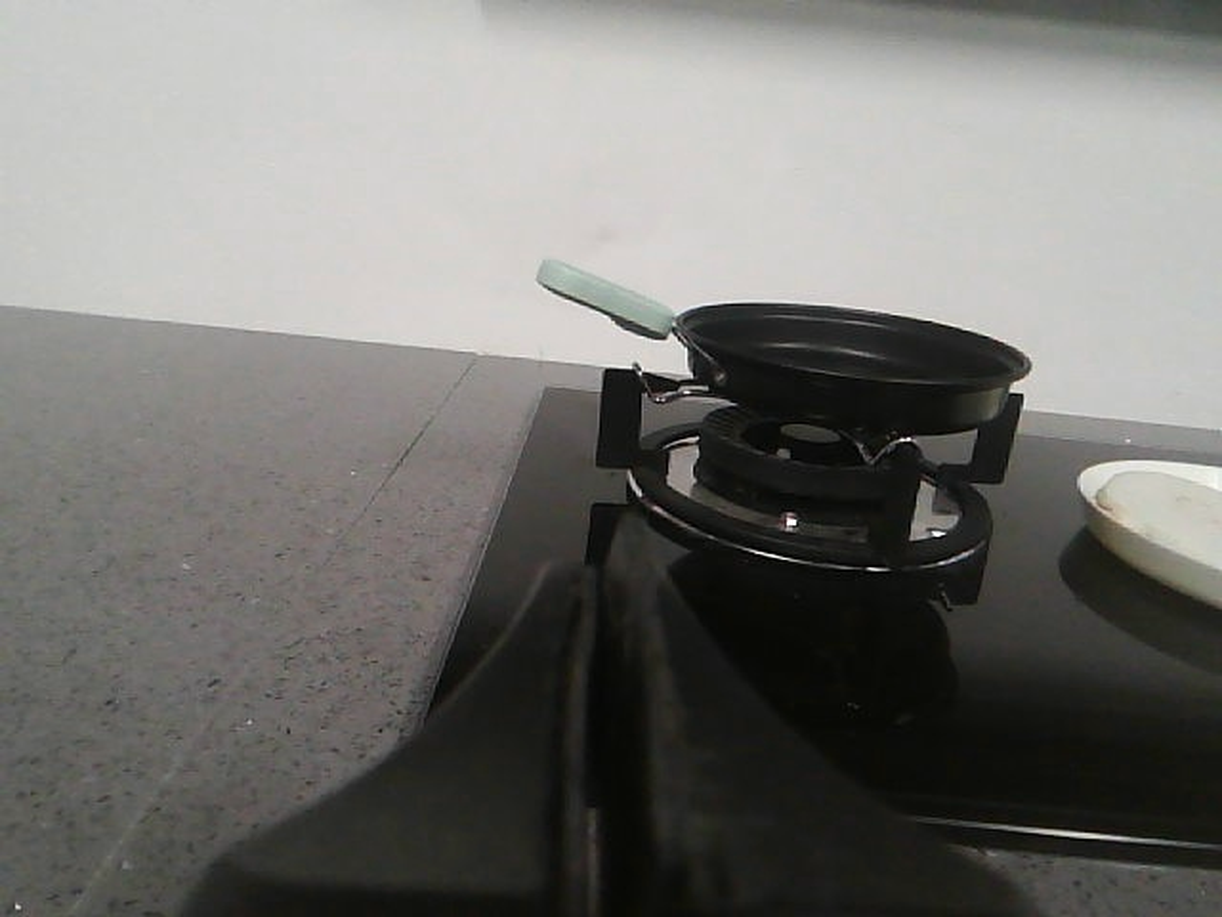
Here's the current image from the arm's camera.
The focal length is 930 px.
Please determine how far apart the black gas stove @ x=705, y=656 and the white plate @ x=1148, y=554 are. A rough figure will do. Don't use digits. Three hundred eighty-nine millimetres.
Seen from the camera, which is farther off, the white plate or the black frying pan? The black frying pan.
